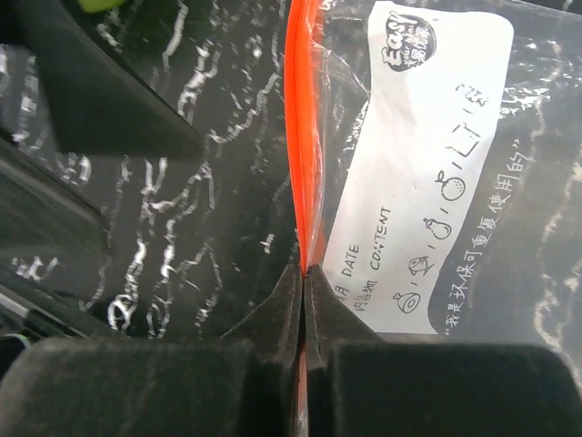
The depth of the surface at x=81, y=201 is 4.5 in.
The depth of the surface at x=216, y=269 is 13.5 in.
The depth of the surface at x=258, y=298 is 12.8 in.
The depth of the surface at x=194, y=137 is 7.8 in.
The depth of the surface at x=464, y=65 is 10.5 in.
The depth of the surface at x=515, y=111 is 10.1 in.
